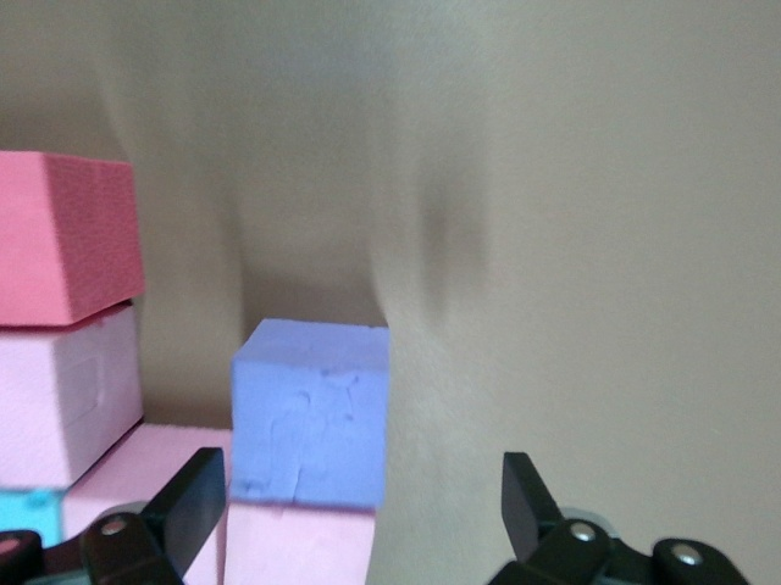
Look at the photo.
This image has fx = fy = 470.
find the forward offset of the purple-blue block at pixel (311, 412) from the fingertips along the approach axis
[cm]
~1.2 cm
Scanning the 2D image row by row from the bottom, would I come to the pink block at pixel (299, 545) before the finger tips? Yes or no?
Yes
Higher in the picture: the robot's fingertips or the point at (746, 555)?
The robot's fingertips
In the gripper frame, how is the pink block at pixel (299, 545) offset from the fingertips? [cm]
Left: 2.7 cm, down: 3.8 cm and forward: 1.9 cm
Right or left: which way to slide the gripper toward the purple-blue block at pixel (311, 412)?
Left
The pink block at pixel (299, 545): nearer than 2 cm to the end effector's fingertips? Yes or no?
No
